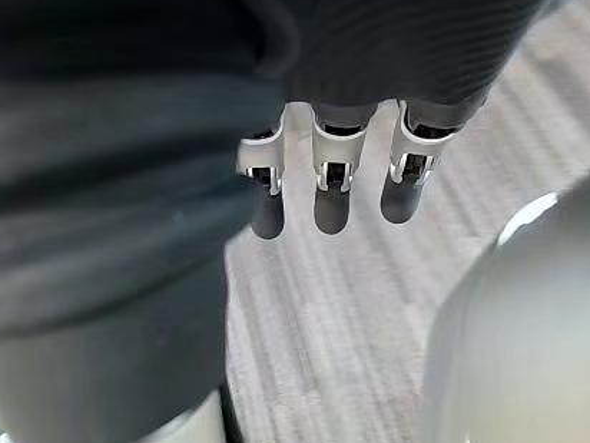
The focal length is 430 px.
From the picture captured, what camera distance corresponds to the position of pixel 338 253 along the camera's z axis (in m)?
0.72

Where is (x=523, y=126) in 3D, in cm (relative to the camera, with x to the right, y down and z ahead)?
(33.0, -13.6, 62.8)

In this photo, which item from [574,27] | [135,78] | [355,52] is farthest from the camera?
[574,27]

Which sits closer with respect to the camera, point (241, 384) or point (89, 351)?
point (89, 351)

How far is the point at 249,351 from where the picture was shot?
0.74 meters

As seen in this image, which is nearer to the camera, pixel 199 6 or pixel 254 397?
pixel 199 6

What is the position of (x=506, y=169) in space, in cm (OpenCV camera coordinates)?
(30.3, -7.3, 62.0)

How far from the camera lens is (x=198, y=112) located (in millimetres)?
53

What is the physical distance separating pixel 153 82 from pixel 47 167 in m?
0.01

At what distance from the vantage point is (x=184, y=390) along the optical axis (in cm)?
6.1

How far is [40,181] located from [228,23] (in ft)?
0.09

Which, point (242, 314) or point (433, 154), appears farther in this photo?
point (242, 314)

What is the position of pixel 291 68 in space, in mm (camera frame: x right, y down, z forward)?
(-1, -24, 69)

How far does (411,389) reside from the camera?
580 millimetres

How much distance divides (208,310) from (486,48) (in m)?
0.06

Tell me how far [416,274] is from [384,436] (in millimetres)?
232

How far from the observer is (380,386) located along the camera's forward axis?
60.3 cm

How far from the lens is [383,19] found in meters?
0.06

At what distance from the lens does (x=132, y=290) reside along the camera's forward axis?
5.4cm

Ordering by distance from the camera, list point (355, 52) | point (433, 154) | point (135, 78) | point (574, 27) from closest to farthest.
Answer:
point (135, 78) → point (355, 52) → point (433, 154) → point (574, 27)

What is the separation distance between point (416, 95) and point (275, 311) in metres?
0.69

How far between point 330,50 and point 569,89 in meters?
0.68

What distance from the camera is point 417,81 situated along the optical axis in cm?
7.7
